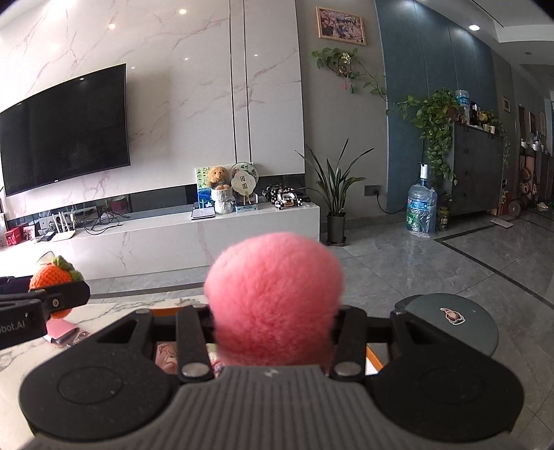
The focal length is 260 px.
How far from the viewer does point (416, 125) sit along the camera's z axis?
180.5 centimetres

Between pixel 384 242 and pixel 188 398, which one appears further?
pixel 384 242

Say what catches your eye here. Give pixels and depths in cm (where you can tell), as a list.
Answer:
- pink wallet (62, 331): 38.6 cm
- small card box (81, 336)
- fluffy pink ball (274, 298): 8.3 cm
- round grey stool (450, 324): 40.1 cm

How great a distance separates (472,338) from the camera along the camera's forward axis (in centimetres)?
35.7

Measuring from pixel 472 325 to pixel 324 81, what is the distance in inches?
71.06

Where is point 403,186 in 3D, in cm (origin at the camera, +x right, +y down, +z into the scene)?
(115.6, -41.4, 206.9)

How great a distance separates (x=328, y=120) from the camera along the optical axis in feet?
5.73

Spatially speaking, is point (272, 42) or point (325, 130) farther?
point (325, 130)

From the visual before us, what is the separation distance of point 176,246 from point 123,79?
1.12 m

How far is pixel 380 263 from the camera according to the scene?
4.884 ft

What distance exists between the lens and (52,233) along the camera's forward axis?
4.400 ft

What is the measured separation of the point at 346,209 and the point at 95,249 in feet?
6.09

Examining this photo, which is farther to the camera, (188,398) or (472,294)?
(472,294)

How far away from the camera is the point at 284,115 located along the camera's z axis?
1642mm

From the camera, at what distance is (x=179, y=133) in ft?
4.97

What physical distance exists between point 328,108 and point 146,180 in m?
1.38

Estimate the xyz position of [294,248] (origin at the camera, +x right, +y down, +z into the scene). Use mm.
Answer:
(8, 6, 99)

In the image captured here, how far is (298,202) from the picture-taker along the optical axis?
5.423 feet
